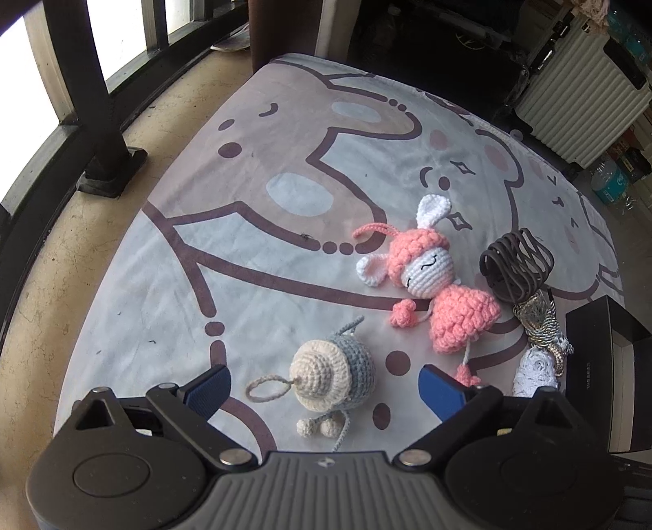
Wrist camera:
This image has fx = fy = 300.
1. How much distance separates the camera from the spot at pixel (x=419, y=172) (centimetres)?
The depth is 31.3 cm.
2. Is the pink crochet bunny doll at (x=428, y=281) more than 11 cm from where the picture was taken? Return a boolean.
True
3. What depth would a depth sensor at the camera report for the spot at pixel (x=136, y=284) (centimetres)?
Somewhere near 22.0 cm.
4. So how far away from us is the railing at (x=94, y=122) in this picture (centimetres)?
Looks like 21.0 cm.
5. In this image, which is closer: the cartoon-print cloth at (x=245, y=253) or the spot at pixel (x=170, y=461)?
I'd say the spot at pixel (x=170, y=461).
